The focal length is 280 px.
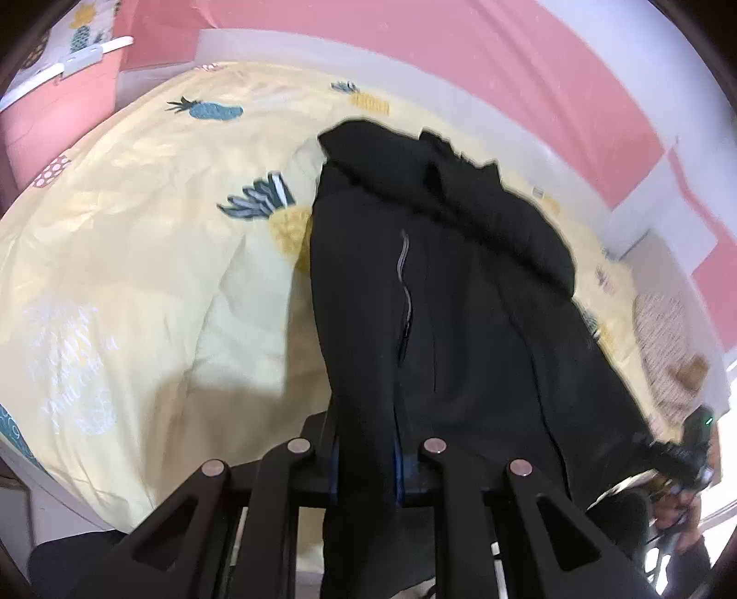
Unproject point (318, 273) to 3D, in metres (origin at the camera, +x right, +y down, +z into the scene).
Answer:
(-0.034, -0.031, 0.205)

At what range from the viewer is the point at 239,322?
0.198 m

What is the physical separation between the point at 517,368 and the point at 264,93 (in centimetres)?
67.6

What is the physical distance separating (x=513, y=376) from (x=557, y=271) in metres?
0.292

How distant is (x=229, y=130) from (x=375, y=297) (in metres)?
0.387

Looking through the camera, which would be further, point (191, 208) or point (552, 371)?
point (552, 371)

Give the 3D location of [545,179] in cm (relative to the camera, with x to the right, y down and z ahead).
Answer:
(66.3, -50.1, 79.9)

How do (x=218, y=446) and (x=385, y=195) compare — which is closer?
(x=218, y=446)

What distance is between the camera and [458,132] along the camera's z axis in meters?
0.712

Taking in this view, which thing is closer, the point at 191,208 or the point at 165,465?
the point at 165,465

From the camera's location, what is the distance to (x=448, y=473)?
0.064 metres

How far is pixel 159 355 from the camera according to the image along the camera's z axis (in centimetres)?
15.5

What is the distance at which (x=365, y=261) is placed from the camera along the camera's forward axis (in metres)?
0.218

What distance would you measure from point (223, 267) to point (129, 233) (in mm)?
107

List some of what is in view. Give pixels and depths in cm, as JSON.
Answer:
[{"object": "large black jacket", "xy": [461, 300], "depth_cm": 27.3}, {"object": "yellow pineapple-print bedspread", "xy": [138, 277], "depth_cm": 17.3}]

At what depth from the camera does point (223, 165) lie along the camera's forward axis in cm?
28.7

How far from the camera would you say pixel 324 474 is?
0.228ft

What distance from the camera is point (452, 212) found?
359 mm
